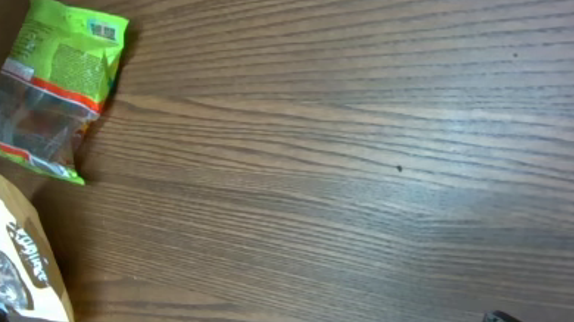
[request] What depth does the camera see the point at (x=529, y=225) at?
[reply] 318 millimeters.
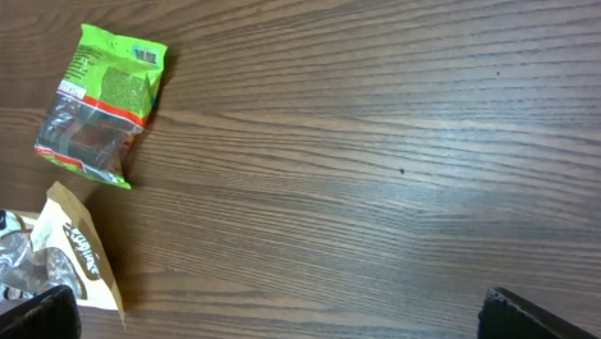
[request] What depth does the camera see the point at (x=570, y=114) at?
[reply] 308 millimeters.
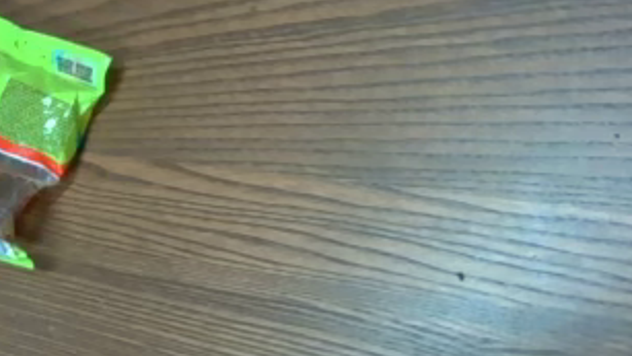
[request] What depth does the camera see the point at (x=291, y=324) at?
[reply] 379 millimeters.
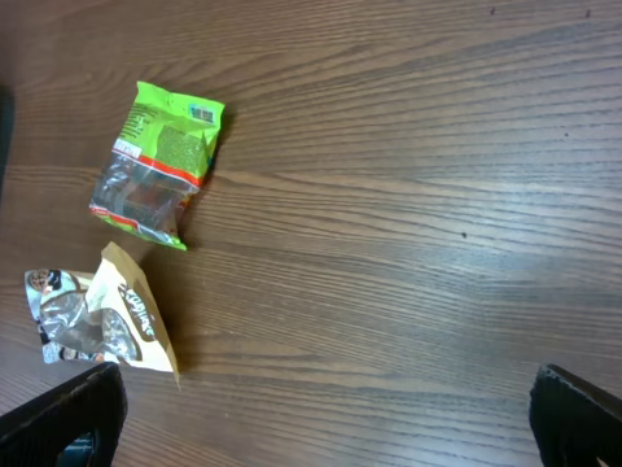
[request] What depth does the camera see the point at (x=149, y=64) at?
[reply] 497 millimeters.
